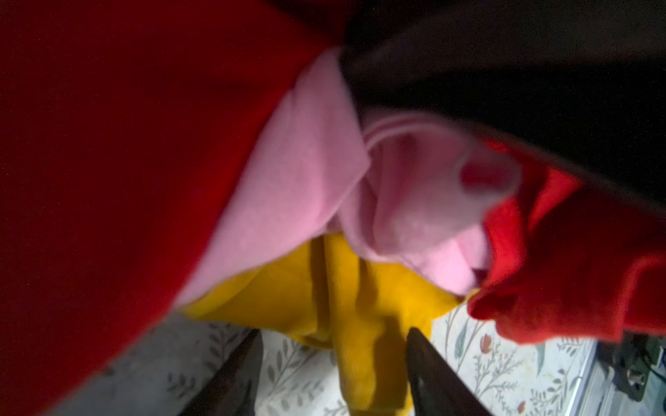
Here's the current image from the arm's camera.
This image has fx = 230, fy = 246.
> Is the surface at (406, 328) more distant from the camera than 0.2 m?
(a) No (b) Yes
(a)
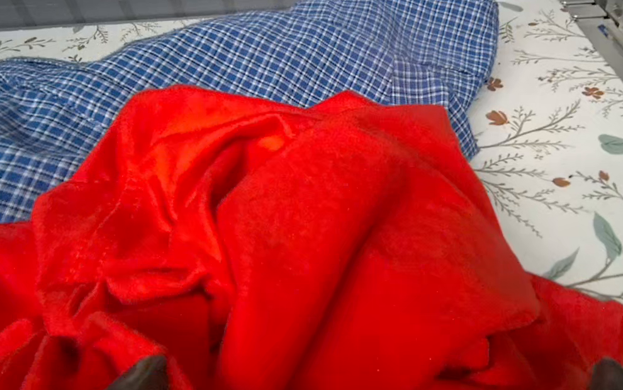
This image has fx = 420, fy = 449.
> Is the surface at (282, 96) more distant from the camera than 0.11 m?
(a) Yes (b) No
(a)
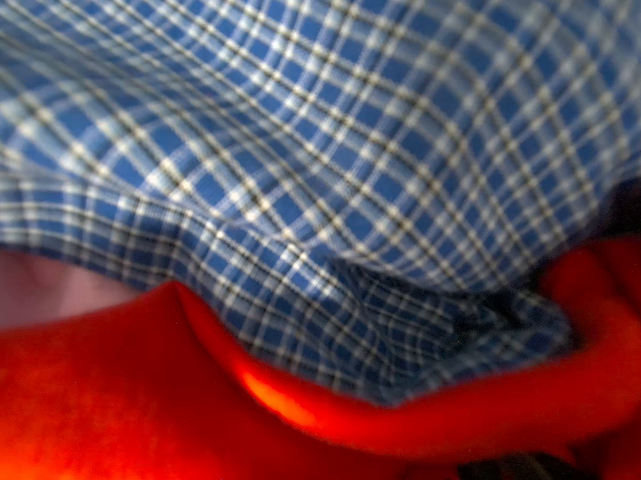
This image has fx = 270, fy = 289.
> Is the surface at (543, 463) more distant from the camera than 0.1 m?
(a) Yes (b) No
(b)
